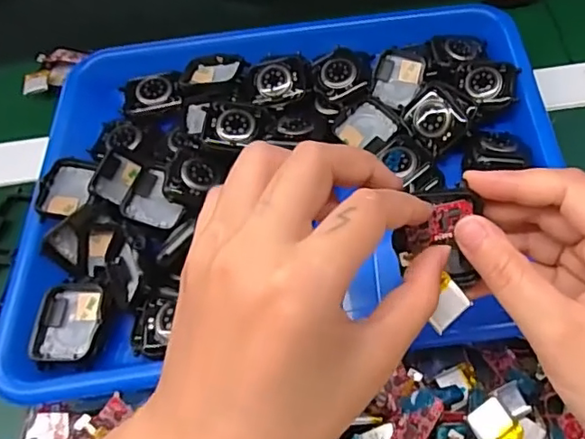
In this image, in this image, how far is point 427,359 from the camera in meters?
0.309

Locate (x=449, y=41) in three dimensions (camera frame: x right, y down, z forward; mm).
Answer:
(114, -129, 382)

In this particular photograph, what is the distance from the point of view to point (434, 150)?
1.126 feet

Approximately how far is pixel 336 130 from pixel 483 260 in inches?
6.94

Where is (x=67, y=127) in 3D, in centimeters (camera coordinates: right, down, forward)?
(-14.8, -6.5, 41.1)

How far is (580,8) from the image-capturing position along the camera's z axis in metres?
1.710

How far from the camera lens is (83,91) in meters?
0.421

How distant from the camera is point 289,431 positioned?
194mm

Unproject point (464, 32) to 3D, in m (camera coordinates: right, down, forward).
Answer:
(0.127, -0.138, 0.387)

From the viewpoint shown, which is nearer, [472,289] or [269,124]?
[472,289]

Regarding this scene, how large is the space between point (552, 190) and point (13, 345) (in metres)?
0.291

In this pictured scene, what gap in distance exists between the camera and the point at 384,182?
0.220m

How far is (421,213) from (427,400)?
0.318ft

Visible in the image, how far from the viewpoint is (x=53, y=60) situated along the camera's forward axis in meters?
0.503

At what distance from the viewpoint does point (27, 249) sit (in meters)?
0.366

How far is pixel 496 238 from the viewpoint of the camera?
8.56 inches

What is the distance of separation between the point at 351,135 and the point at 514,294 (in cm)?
18.9

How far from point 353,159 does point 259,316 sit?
68 millimetres

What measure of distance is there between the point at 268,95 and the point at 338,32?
0.073 m
